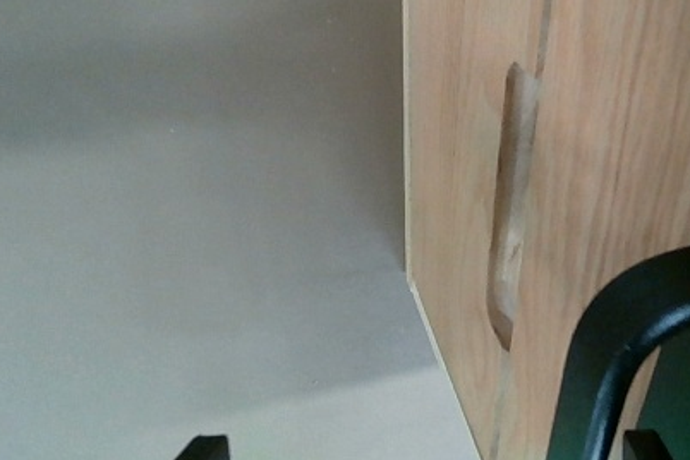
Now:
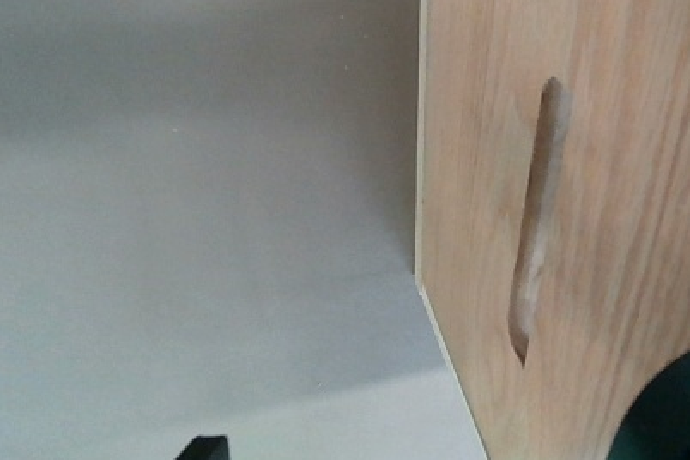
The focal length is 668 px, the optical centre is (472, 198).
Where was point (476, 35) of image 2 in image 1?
[453, 31]
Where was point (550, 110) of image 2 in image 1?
[515, 95]
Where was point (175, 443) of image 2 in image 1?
[176, 443]
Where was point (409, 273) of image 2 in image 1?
[400, 271]
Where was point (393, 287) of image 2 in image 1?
[385, 284]
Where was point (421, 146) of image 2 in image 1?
[407, 144]
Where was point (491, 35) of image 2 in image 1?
[466, 29]
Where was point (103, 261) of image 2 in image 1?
[105, 261]
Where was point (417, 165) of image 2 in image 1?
[405, 163]
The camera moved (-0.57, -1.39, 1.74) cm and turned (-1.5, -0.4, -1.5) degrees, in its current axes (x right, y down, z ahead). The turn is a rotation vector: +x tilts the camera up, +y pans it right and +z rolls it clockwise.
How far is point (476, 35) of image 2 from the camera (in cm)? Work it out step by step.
Match in image 1: (453, 31)
Lens distortion: small
Without the rotation = (453, 31) rotated by (1.5, 0.4, 1.5) degrees = (462, 12)
Parallax in y = 12 − 35 = -23 px
Pixels from centre = 12 − 198 = -186 px
Depth = (focal length × move down − pixels from centre × move ahead) / parallax = (668 × (-1.39) − (-186) × 1.74) / (-23) = (-928.52 − (-323.64)) / (-23) = -604.88 / (-23) = 26.3 cm
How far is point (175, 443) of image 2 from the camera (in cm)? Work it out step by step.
Match in image 1: (176, 443)
Lens distortion: small
Without the rotation = (176, 443) rotated by (1.5, 0.4, 1.5) degrees = (178, 415)
Parallax in y = 415 − 443 = -28 px
Pixels from centre = 415 − 198 = 217 px
Depth = (focal length × move down − pixels from centre × move ahead) / parallax = (668 × (-1.39) − 217 × 1.74) / (-28) = (-928.52 − 377.58) / (-28) = -1306.1 / (-28) = 46.6 cm
